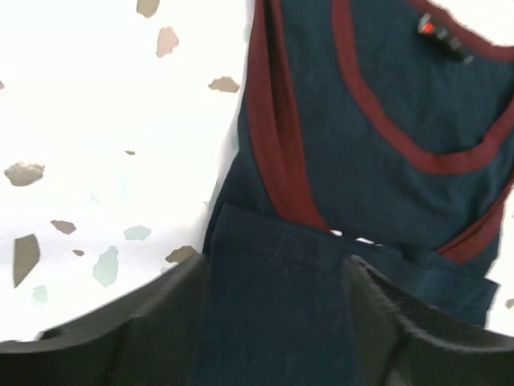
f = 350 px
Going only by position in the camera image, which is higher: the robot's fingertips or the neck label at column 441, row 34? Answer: the neck label at column 441, row 34
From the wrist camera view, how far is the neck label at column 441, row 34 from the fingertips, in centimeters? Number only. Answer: 24.3
